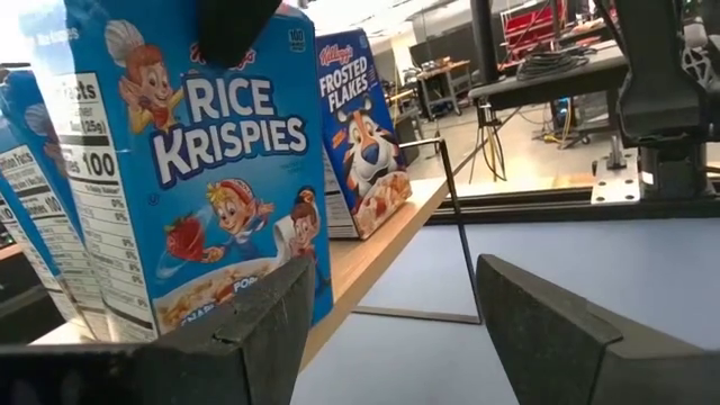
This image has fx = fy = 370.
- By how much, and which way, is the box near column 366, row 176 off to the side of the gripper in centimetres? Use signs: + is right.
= -0.9
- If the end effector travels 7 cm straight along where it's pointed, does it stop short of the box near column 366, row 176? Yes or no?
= yes
